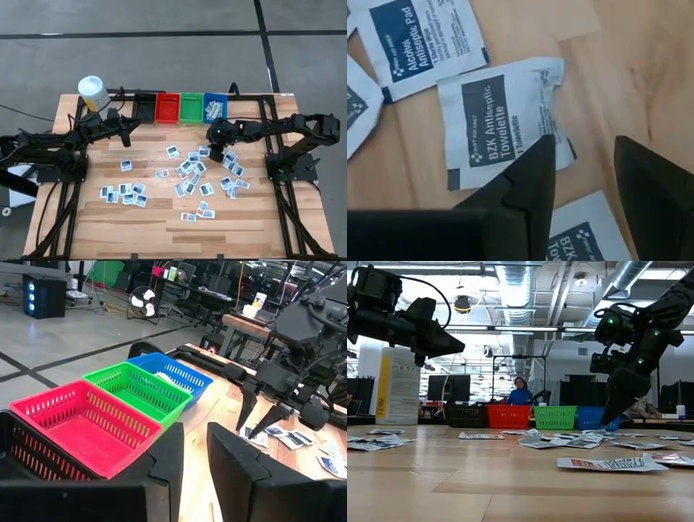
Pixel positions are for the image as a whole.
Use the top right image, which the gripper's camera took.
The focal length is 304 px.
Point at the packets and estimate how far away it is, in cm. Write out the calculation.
Location: (502, 121)
Edges: (445, 130), (553, 116)
Apparent size = sqrt((553 - 445)^2 + (130 - 116)^2) = 109 px
Actual size: about 4.7 cm
Depth = focal length * actual size / apparent size = 304 * 4.7 / 109 = 13.1 cm
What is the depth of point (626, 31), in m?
0.137
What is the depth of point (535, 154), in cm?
8.8
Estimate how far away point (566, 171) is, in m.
0.125
